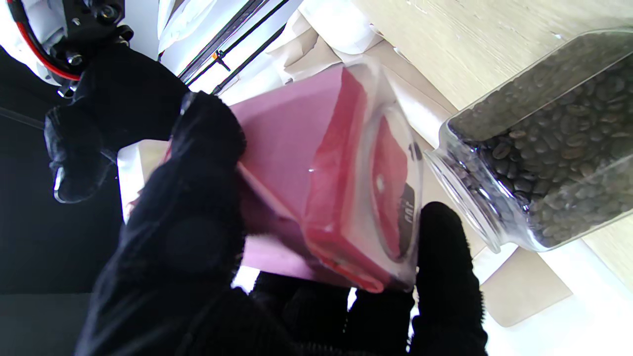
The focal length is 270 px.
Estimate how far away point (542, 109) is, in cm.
16.4
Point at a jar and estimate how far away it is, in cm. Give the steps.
Location: (530, 163)
Opposite edges: (516, 75), (611, 222)
Size in the image = sqrt((611 - 516)^2 + (222 - 75)^2) = 175 px
Physical size: about 11.2 cm
Distance = focal length * physical size / size in the image = 270 * 11.2 / 175 = 17.3 cm
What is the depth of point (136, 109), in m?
0.19
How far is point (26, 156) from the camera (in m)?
2.05
